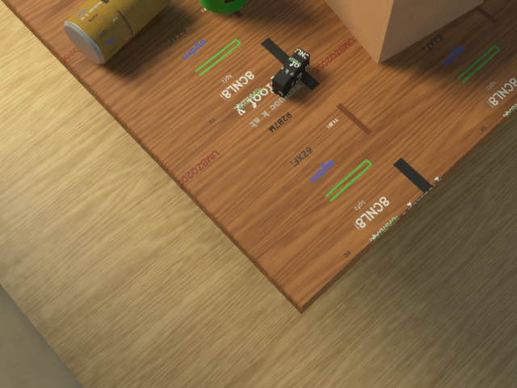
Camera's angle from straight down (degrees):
22°
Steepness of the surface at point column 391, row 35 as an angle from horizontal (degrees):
90°
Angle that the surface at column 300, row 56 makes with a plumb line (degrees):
89°
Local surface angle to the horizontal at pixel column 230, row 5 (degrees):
90°
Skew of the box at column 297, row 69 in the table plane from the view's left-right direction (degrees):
53°
